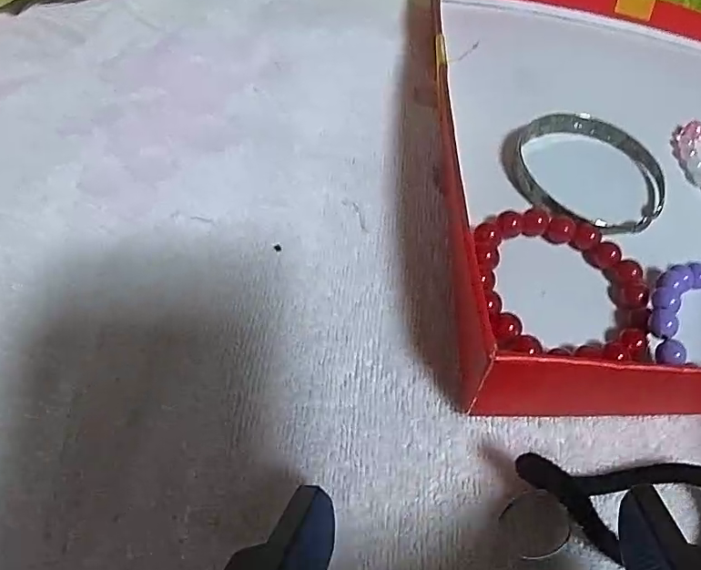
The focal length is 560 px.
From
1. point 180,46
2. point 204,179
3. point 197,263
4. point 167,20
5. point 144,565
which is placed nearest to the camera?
point 144,565

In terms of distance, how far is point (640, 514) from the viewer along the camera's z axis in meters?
0.092

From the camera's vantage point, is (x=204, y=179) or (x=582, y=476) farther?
(x=204, y=179)

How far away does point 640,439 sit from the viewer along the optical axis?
0.138m

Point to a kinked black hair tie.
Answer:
(688, 473)

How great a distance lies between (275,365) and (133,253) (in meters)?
0.066

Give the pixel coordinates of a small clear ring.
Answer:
[537, 527]

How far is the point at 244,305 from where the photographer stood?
0.167m

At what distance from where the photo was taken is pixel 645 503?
0.094 m

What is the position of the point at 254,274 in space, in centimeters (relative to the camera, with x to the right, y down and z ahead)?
(-3.0, -0.4, 17.4)

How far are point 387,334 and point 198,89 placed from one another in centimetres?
15.1

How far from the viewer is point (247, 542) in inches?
4.90

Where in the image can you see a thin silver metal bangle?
(583,172)

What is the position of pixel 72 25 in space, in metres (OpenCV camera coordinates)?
(-0.181, -0.163, 0.293)

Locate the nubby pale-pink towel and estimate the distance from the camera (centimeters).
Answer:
(109, 275), 17.2 centimeters

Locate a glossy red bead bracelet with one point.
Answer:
(560, 298)

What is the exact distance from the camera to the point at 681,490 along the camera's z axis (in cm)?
12.7

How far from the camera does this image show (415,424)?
0.144 m

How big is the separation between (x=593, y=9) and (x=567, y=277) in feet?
0.724

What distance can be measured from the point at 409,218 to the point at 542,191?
47 millimetres

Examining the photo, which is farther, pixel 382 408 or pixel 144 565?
pixel 382 408

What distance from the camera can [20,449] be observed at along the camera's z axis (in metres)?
0.136
